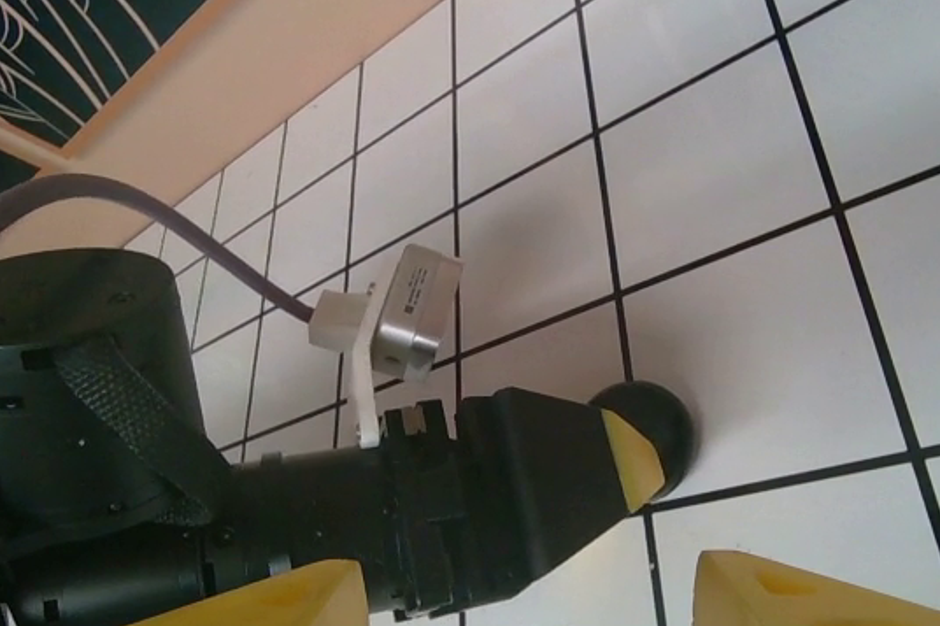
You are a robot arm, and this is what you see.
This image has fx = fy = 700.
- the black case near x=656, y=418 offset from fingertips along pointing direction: 15.6 centimeters
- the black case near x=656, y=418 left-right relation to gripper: Right
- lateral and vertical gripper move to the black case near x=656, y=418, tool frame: Right by 5.3 centimeters / down by 7.4 centimeters
